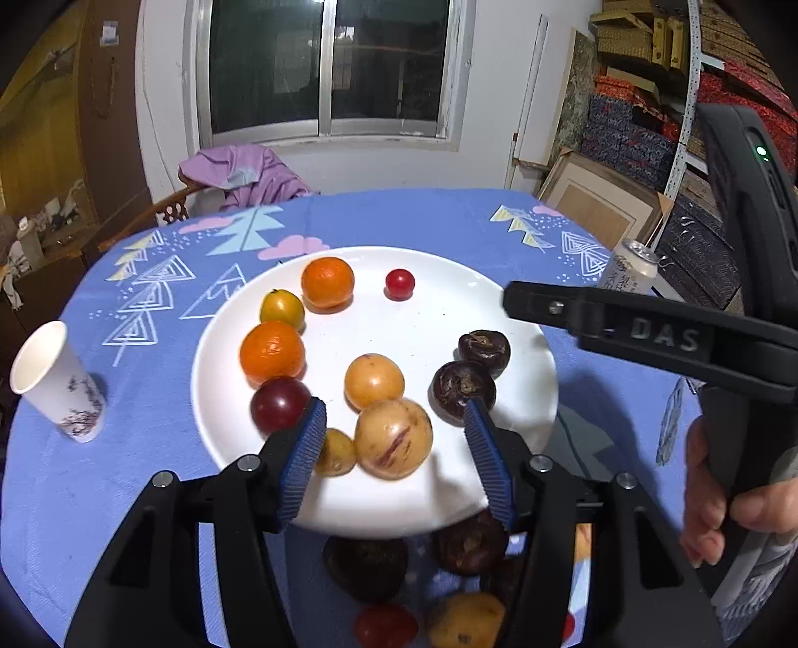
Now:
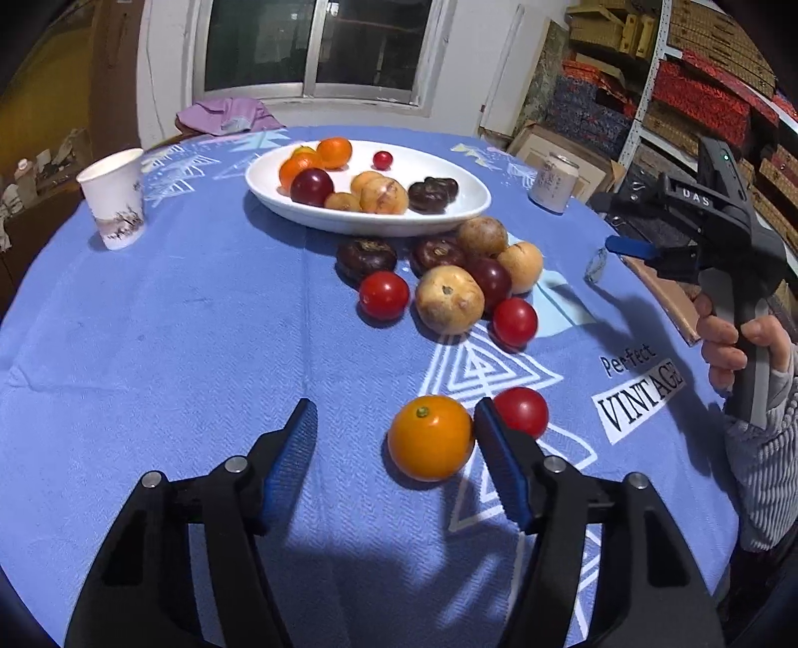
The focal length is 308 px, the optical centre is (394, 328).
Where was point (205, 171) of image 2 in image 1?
[175, 297]
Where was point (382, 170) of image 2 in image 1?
[400, 299]
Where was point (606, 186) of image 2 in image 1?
[655, 223]
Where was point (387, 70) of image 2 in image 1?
[409, 97]
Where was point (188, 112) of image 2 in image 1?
[192, 162]
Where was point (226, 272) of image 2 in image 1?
hidden
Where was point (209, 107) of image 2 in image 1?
[213, 157]
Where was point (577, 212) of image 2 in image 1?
hidden
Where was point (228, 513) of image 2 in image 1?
on the gripper
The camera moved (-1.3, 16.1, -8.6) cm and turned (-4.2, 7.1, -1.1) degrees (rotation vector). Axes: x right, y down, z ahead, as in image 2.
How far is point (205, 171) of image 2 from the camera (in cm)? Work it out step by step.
Match in image 1: (175, 297)
Lens distortion: too large to triangulate
Estimated depth: about 33.1 cm
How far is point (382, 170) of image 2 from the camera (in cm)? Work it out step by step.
Match in image 1: (400, 299)
Lens distortion: too large to triangulate
Estimated depth: about 37.0 cm
